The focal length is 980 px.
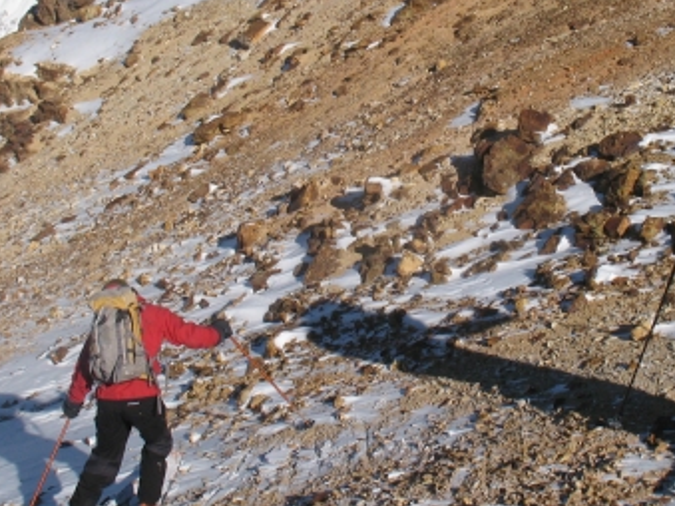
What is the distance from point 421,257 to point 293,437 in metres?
3.55

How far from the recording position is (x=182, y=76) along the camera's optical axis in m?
23.3

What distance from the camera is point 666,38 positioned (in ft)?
44.2

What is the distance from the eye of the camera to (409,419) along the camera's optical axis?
8090mm

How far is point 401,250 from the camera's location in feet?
38.6

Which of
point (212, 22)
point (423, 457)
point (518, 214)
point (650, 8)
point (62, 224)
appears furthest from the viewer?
point (212, 22)

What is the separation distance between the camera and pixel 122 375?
25.6ft

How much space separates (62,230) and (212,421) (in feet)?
36.8

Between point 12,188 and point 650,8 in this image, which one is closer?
point 650,8

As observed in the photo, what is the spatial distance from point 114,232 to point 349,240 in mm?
6616

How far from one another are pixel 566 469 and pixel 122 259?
11.1 meters

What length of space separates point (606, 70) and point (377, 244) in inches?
170

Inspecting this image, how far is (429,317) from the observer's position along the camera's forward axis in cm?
1002

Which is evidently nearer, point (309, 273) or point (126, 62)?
point (309, 273)

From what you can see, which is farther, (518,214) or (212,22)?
(212,22)

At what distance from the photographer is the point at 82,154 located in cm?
2288

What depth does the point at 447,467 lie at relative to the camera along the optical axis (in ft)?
23.2

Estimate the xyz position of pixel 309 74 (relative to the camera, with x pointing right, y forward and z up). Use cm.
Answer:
(-56, 1955, 361)

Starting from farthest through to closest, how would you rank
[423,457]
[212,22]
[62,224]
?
[212,22] → [62,224] → [423,457]

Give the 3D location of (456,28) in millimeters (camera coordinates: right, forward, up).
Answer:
(2205, 17677, 4141)

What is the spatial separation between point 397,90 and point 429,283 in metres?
6.81

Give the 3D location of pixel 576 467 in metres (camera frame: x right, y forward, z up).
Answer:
(1.59, 6.59, -1.41)

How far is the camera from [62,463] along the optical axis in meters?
10.0
